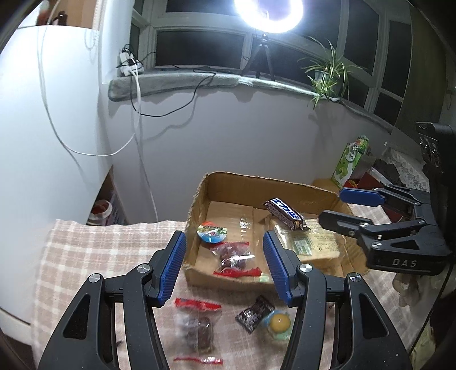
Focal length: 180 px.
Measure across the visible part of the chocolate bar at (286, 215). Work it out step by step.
True size ~ 2.7 cm
Endpoints: (281, 222), (293, 208)
Size in the image = sqrt((293 - 281)**2 + (222 - 208)**2) = 18 px
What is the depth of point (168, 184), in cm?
71.3
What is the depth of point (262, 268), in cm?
22.5
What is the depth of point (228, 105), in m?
0.550
